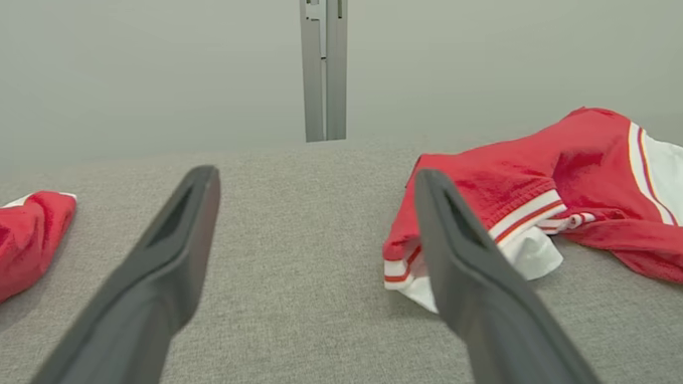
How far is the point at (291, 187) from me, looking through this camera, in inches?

Roughly 18.2 in.

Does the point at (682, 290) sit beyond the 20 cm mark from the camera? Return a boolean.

true

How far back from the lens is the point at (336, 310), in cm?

Maybe 32.1 cm.

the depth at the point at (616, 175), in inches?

Roughly 16.5 in from the viewpoint.

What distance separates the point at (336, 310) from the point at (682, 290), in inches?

~9.0 in

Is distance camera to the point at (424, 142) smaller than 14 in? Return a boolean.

false

